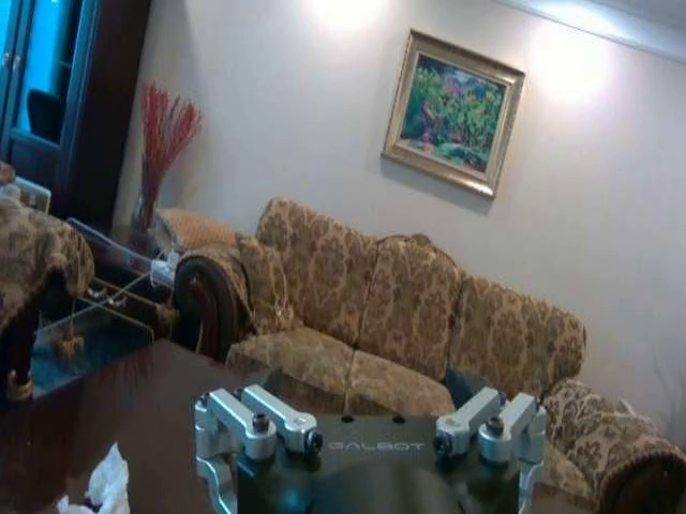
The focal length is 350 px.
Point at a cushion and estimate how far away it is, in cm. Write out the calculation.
Location: (408, 320)
Edge pixels: (368, 298), (454, 315)
Apparent size = sqrt((454 - 368)^2 + (315 - 298)^2) = 88 px
True size: about 51.4 cm
Depth = focal length * true size / apparent size = 350 * 51.4 / 88 = 204.4 cm
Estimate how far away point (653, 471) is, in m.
1.386
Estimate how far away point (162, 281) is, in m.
1.604
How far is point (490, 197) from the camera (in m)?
2.298
